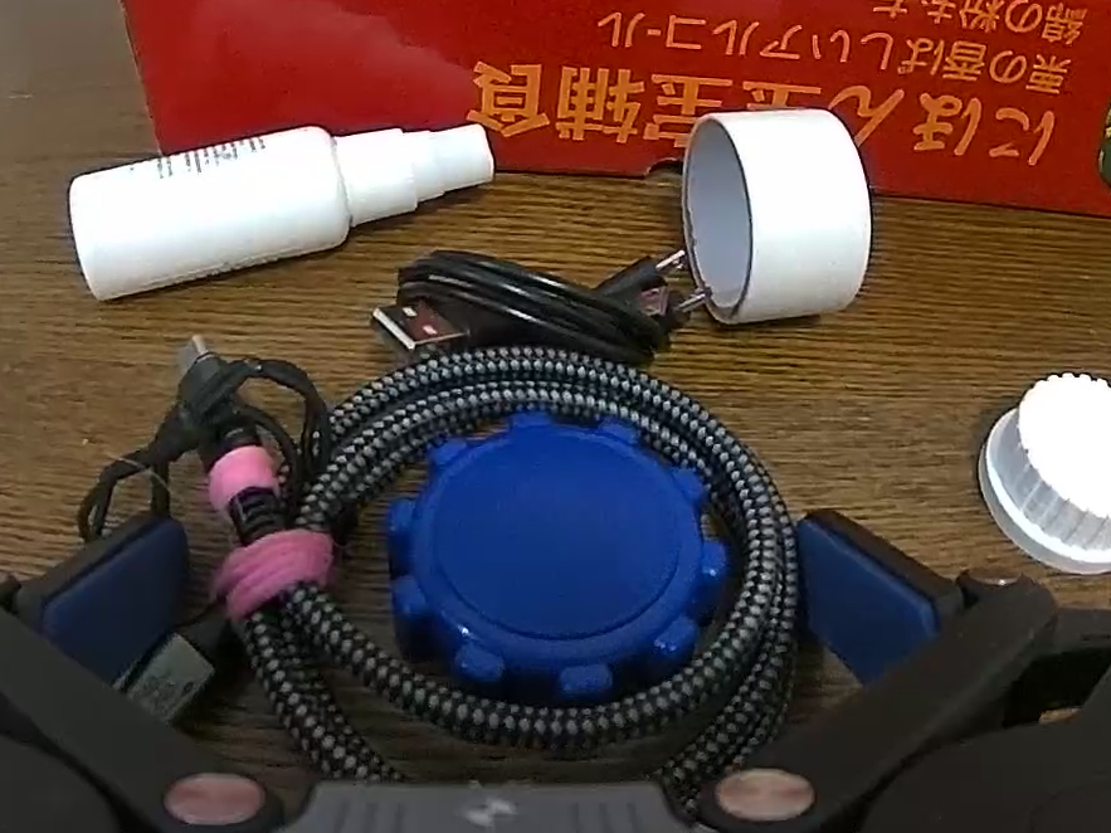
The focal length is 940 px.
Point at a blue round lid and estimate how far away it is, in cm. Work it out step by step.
Position in the image: (550, 553)
Endpoints: (389, 545), (726, 570)
Apparent size = √((726 - 389)² + (570 - 545)²) = 338 px
Physical size ≈ 5.1 cm
Depth = focal length · physical size / apparent size = 940 · 5.1 / 338 = 14.2 cm
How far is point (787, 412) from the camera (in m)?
0.183
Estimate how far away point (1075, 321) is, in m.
0.202
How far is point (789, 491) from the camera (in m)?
0.167
